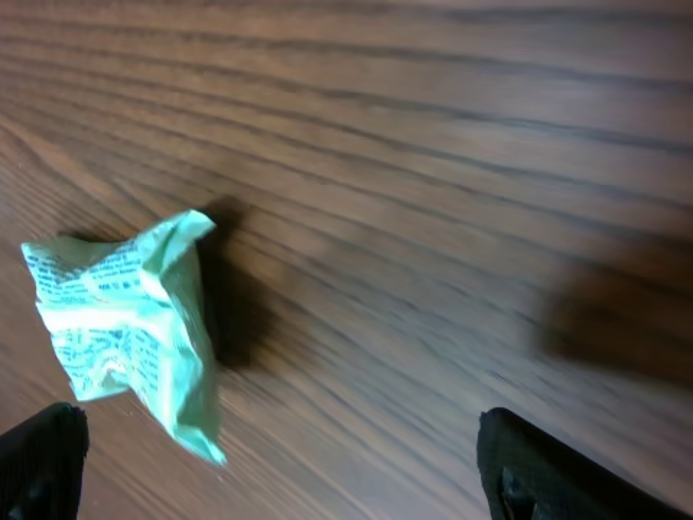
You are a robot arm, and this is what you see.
Does the direction the gripper faces take it within 30mm of the pale green packet at (117, 289)? (Y/N) Answer: N
Tell me the distance from the viewpoint to the pale green packet at (117, 289). Measure in mm. Answer: 148mm
